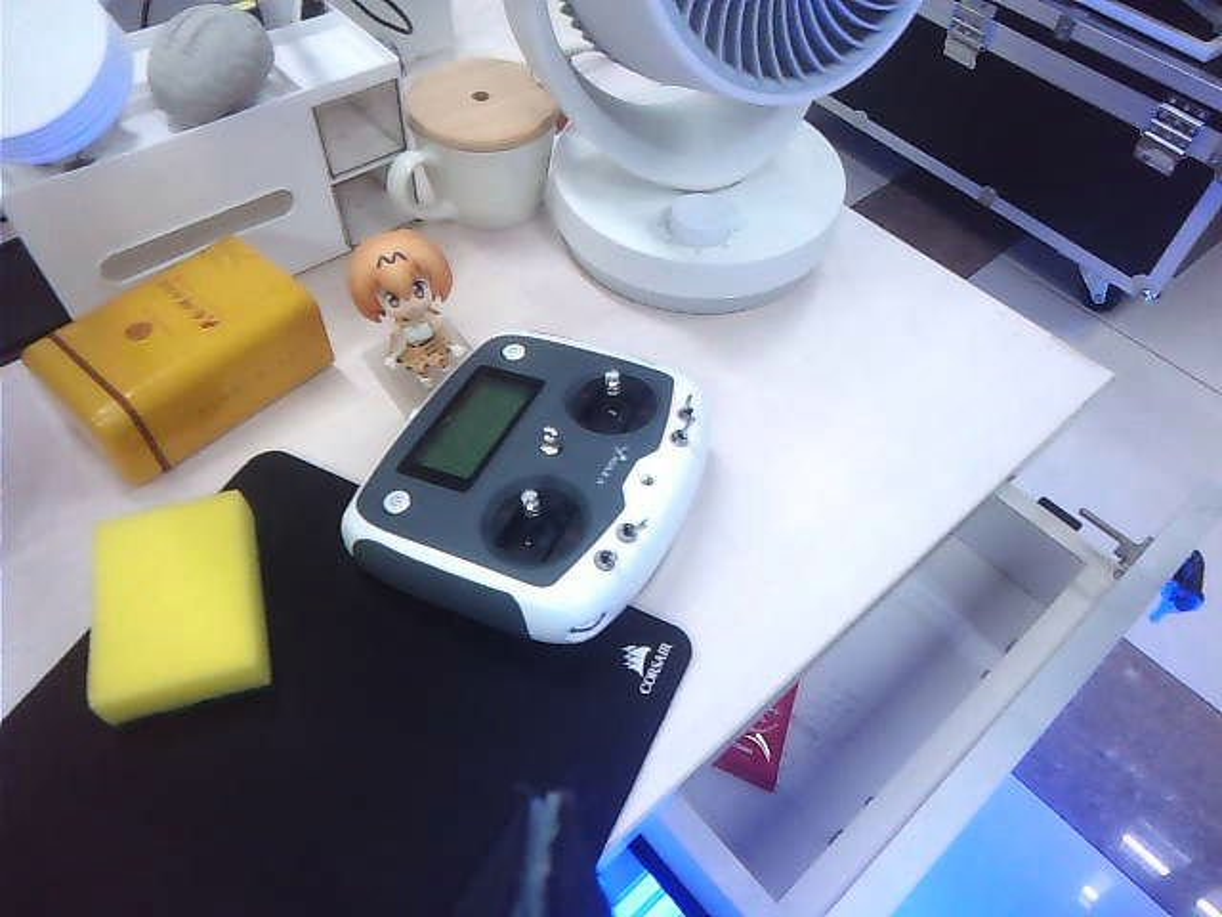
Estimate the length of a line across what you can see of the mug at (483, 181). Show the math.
Actual size ≈ 10.9 cm
Edges: (388, 187), (544, 178)
Apparent size = √((544 - 388)² + (187 - 178)²) = 156 px
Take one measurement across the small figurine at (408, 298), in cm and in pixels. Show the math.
Actual size ≈ 8.5 cm
Edges: (375, 235), (447, 370)
Apparent size = √((447 - 375)² + (370 - 235)²) = 153 px
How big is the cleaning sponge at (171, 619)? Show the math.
Actual size ≈ 10.0 cm
Edges: (159, 508), (181, 706)
Apparent size = √((181 - 159)² + (706 - 508)²) = 199 px
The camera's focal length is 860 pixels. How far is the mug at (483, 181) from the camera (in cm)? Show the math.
Distance from the camera = focal length × actual size / apparent size = 860 × 10.9 / 156 = 60.1 cm
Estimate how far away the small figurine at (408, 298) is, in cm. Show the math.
Distance from the camera = focal length × actual size / apparent size = 860 × 8.5 / 153 = 47.8 cm
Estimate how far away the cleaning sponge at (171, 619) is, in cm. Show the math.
Distance from the camera = focal length × actual size / apparent size = 860 × 10.0 / 199 = 43.2 cm
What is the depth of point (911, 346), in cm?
58.2
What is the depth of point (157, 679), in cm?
38.4
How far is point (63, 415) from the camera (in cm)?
51.2
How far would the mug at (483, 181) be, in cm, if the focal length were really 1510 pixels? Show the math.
Distance from the camera = focal length × actual size / apparent size = 1510 × 10.9 / 156 = 105.5 cm
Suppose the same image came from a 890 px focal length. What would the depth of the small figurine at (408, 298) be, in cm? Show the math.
Distance from the camera = focal length × actual size / apparent size = 890 × 8.5 / 153 = 49.4 cm
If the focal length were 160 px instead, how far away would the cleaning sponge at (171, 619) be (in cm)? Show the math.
Distance from the camera = focal length × actual size / apparent size = 160 × 10.0 / 199 = 8.0 cm
